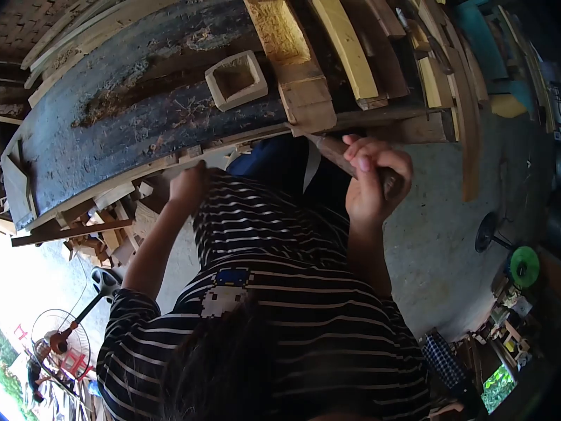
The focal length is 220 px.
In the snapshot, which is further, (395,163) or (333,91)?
(333,91)

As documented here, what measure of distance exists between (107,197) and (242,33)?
1145 mm

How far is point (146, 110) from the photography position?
14.40 inches

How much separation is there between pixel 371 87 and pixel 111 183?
69.6 centimetres

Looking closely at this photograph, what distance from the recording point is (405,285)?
1466 millimetres

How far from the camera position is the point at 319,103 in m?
0.359

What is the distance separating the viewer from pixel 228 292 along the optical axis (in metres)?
0.196

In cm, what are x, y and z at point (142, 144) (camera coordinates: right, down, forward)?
(-30.0, -14.7, 38.7)

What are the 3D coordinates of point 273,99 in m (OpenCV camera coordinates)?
(-0.010, -0.219, 0.387)

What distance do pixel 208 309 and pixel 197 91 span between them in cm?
39.9

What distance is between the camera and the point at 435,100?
14.47 inches

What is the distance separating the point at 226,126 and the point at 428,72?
495mm

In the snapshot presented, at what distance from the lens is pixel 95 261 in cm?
103.2

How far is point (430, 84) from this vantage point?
357 millimetres

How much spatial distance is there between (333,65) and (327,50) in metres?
0.039

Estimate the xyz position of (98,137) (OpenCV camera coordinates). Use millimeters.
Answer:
(-442, -184, 366)

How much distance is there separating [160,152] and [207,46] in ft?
0.863

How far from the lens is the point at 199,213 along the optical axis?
1.489 feet

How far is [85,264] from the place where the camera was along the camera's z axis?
1.180 meters
